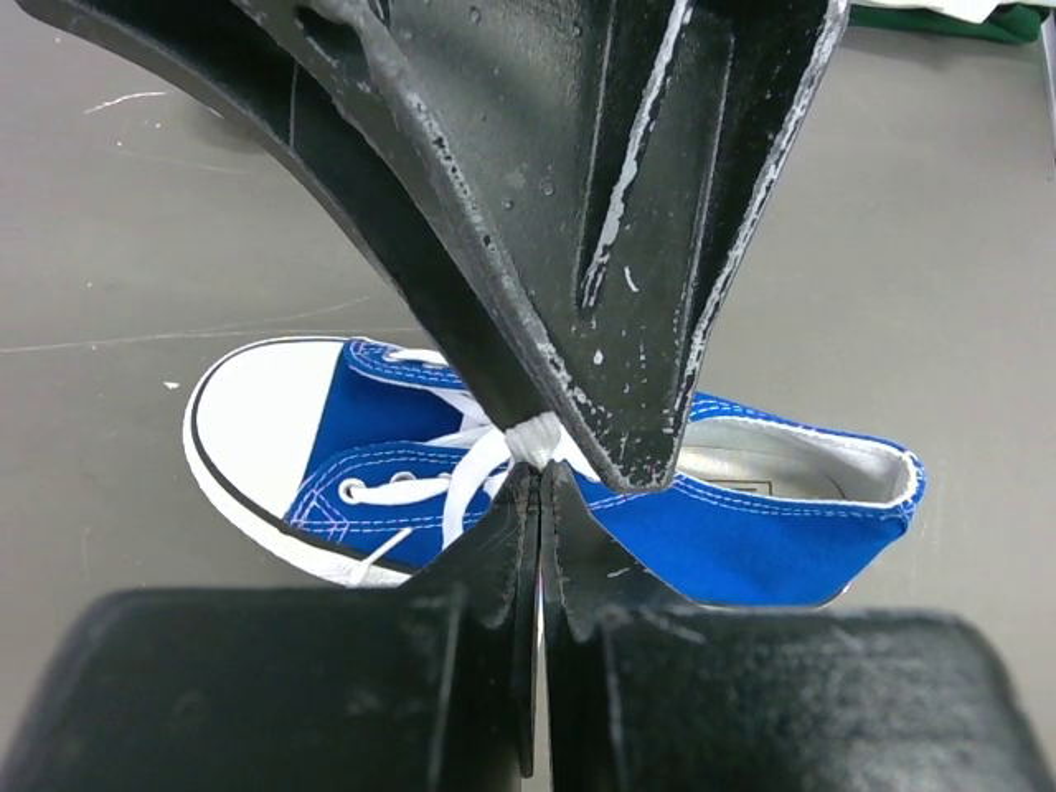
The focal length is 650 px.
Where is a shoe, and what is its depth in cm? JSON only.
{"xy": [350, 454], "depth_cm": 22.2}
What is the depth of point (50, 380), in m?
0.27
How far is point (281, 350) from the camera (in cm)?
24.1
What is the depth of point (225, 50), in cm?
10.2
